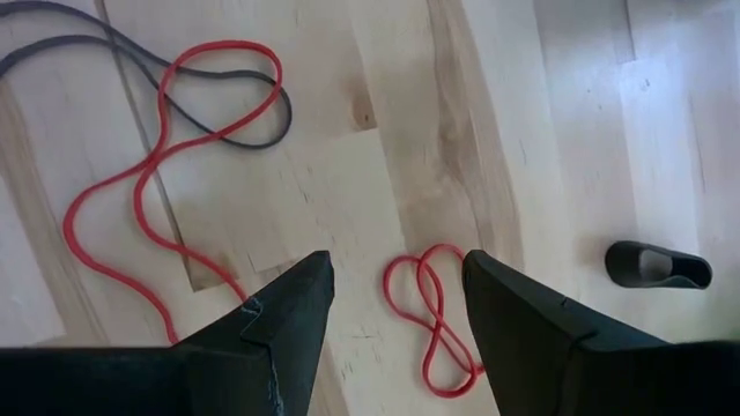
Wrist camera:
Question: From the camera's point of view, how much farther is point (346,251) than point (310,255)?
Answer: around 0.06 m

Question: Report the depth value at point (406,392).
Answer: around 0.17 m

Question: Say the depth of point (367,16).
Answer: around 0.15 m

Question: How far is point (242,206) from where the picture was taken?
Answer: around 0.14 m

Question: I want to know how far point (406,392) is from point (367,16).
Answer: around 0.16 m

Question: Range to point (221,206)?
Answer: around 0.14 m

